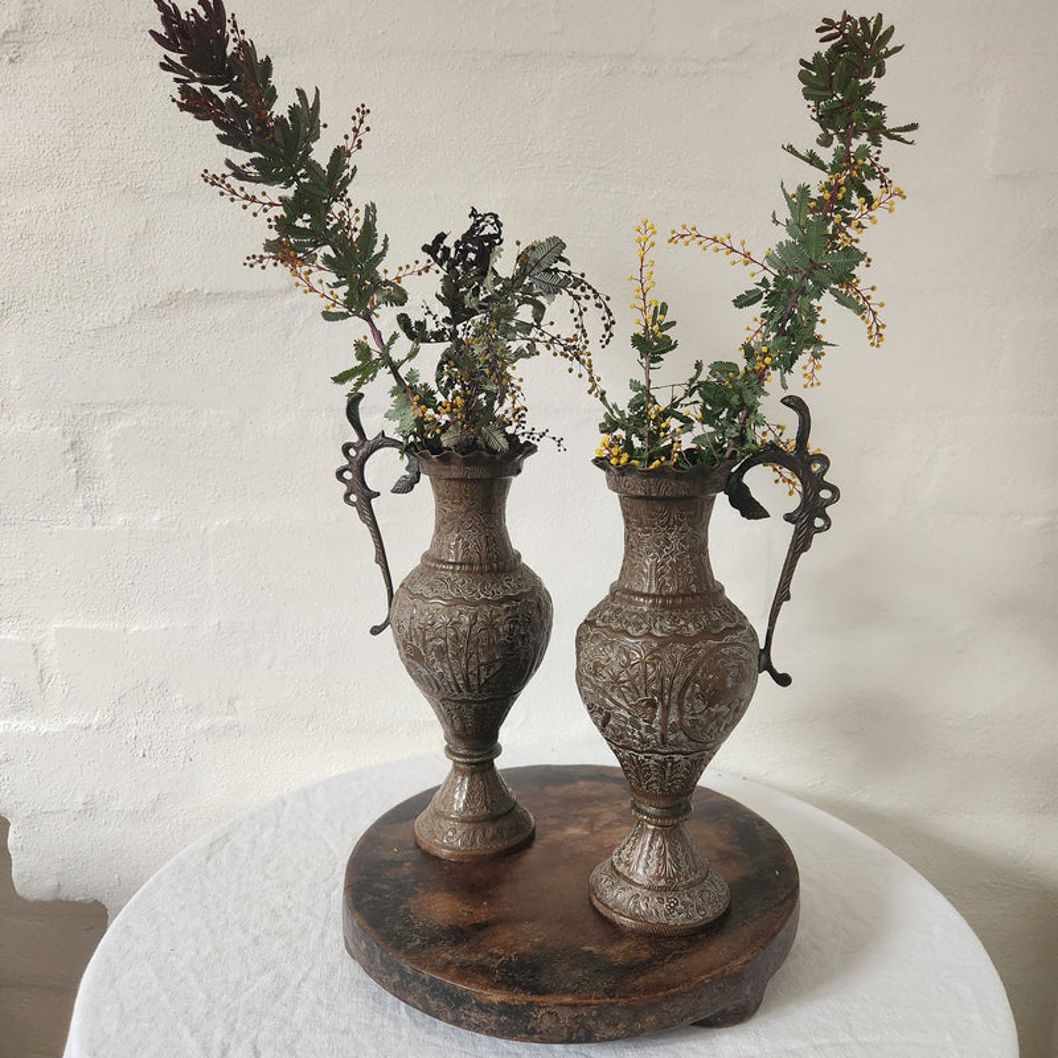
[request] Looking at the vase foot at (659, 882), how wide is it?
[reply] 8.1 cm.
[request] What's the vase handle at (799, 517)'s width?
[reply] 5.6 cm.
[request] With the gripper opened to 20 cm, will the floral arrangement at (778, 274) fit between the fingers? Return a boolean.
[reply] True
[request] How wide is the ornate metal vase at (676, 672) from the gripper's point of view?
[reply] 11.9 cm.
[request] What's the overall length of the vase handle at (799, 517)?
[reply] 16.6 cm.
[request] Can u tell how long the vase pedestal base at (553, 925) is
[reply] 26.5 cm.
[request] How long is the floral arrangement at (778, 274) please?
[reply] 27.3 cm.
